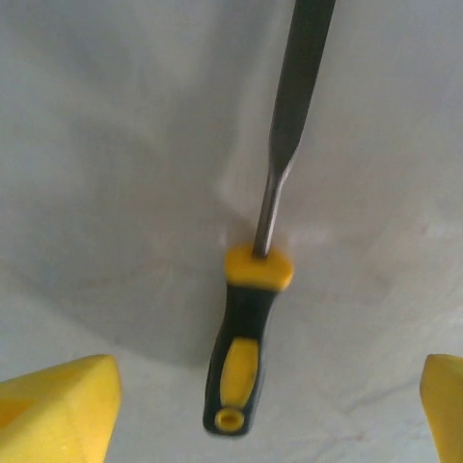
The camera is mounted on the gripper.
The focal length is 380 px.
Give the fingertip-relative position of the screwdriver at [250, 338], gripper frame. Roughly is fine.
Left 5 millimetres / up 5 millimetres / forward 7 millimetres
